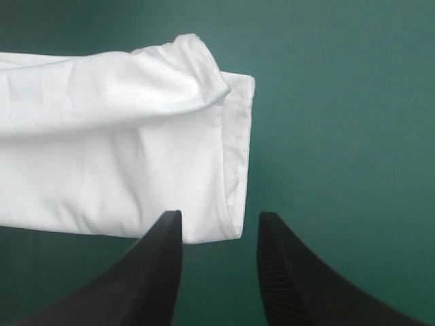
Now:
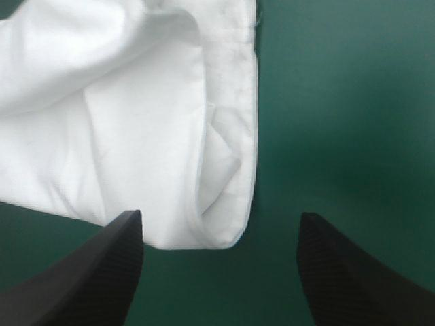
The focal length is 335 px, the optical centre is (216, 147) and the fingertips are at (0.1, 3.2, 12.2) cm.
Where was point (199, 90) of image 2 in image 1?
[218, 134]
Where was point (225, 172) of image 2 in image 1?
[230, 190]
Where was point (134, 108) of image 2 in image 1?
[174, 143]
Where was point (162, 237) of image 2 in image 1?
[194, 234]
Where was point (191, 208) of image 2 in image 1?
[223, 210]
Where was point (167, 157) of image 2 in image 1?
[197, 178]
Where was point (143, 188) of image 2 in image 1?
[179, 200]
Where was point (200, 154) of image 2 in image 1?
[223, 176]
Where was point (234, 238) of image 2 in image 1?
[239, 233]
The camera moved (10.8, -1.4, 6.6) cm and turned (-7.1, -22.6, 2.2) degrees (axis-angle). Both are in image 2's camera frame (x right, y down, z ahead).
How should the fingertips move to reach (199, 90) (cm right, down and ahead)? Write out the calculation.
Same point in image 1: (218, 134)
Lens distortion: small
Corrected for the turn = (218, 134) rotated by (7.1, 22.6, -2.2) degrees = (358, 86)
Shift in x = 358 − 199 = 159 px
Pixels from centre = 358 − 216 = 142 px
Depth = (focal length × move right − pixels from centre × move ahead) / shift = (335 × 10.8 − 142 × 6.6) / 159 = (3618 − 937.2) / 159 = 2680.8 / 159 = 16.9 cm
Right of the camera = (x − centre x) × depth / focal length = (199 − 216) × 16.9 / 335 = -0.9 cm
Down from the camera = (y − centre y) × depth / focal length = (90 − 147) × 16.9 / 335 = -2.9 cm
Offset = (right, down, depth) − fingertips = (-0.9, -2.9, 16.9) − (0.1, 3.2, 12.2) = (-1.0, -6.1, 4.7) cm
Between the fingers? no
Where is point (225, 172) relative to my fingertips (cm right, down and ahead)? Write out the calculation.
Same point in image 1: (230, 190)
Lens distortion: small
Corrected for the turn = (230, 190) rotated by (7.1, 22.6, -2.2) degrees = (373, 147)
Shift in x = 373 − 225 = 148 px
Pixels from centre = 373 − 216 = 157 px
Depth = (focal length × move right − pixels from centre × move ahead) / shift = (335 × 10.8 − 157 × 6.6) / 148 = (3618 − 1036.2) / 148 = 2581.8 / 148 = 17.4 cm
Right of the camera = (x − centre x) × depth / focal length = (225 − 216) × 17.4 / 335 = 0.5 cm
Down from the camera = (y − centre y) × depth / focal length = (172 − 147) × 17.4 / 335 = 1.3 cm
Offset = (right, down, depth) − fingertips = (0.5, 1.3, 17.4) − (0.1, 3.2, 12.2) = (0.4, -1.9, 5.2) cm
Between the fingers? no
